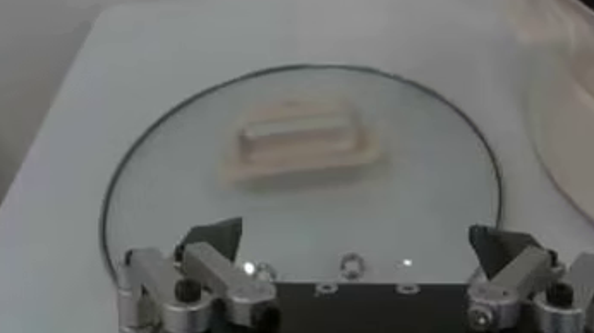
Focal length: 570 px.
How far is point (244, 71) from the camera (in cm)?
50.9
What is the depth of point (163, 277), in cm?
16.0
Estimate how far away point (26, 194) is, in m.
0.41
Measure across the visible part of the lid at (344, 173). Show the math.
Physical span ≈ 27.5 cm
Edges: (118, 169), (497, 176)
Span in the image = √((497 - 118)² + (176 - 169)²) = 379 px
